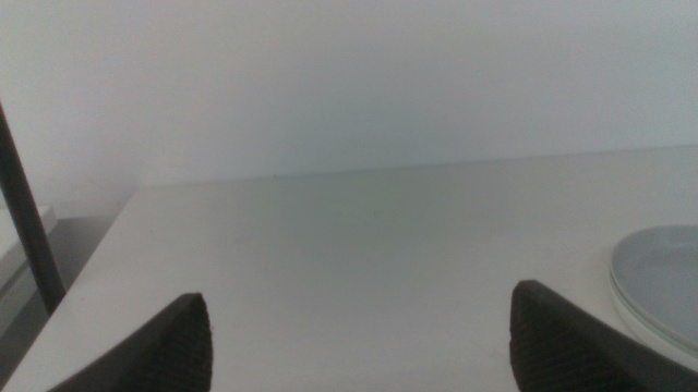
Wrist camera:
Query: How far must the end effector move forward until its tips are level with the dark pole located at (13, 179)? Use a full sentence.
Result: Moving straight along its axis, the tool tip reaches the level of the dark pole located at (13, 179) after 28.3 cm.
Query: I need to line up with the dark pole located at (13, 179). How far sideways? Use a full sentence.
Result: Taken left-right from the claw, the dark pole located at (13, 179) is located 27.6 cm left.
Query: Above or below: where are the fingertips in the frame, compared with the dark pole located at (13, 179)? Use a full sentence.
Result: In the frame, the fingertips are below the dark pole located at (13, 179).
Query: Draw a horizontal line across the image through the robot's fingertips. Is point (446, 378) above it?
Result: No.
